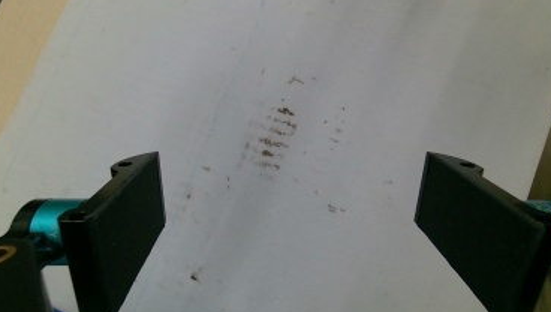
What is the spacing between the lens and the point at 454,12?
1.098 ft

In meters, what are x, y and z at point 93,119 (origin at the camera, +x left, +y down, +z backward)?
(0.186, -0.037, -0.324)

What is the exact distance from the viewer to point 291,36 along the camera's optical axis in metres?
0.334

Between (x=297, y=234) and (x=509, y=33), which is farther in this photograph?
(x=509, y=33)

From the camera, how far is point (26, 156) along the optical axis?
1.048 feet

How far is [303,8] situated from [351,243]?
239 millimetres

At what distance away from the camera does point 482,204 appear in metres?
0.081

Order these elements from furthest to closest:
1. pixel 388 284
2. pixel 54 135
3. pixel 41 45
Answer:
pixel 41 45 > pixel 54 135 > pixel 388 284

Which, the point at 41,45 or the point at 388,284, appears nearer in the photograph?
the point at 388,284

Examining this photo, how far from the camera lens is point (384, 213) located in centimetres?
30.8

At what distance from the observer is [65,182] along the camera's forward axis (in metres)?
0.315

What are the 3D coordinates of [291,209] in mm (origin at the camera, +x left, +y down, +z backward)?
(-15, 51, -310)

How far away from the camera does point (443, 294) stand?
298 mm

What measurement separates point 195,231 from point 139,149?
3.90 inches

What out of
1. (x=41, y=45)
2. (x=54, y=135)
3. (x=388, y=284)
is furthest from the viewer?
(x=41, y=45)

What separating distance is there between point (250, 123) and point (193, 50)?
0.098 m

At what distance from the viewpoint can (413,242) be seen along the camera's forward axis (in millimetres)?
304

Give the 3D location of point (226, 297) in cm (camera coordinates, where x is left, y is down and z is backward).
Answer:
(4.6, 13.2, -29.9)

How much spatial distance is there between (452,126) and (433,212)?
0.817 feet

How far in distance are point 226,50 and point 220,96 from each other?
0.049m

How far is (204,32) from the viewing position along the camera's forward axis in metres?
0.336

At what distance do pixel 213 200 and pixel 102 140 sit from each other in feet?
0.423
